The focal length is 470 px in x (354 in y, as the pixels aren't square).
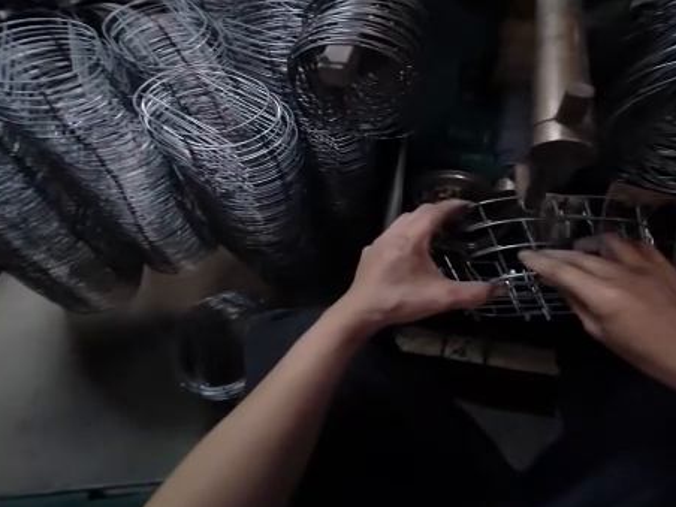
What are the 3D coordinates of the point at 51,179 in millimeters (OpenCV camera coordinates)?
(-458, -166, 839)

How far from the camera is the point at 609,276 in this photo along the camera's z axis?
0.30m

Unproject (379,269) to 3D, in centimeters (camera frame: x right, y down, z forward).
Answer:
(3.3, 1.5, 37.6)

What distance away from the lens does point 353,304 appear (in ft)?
1.23

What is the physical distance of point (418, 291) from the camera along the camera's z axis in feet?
1.20

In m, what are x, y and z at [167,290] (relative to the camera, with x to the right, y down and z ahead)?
(-0.368, 0.091, 1.200)

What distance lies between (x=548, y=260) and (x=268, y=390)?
0.734 ft

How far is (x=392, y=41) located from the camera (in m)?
0.39

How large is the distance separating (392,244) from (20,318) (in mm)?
1108

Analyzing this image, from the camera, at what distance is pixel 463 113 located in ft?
2.44

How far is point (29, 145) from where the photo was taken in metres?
0.74

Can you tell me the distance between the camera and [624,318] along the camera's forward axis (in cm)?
29.4

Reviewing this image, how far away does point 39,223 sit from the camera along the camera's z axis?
0.91 m

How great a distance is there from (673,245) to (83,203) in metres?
1.06

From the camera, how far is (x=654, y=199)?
823mm
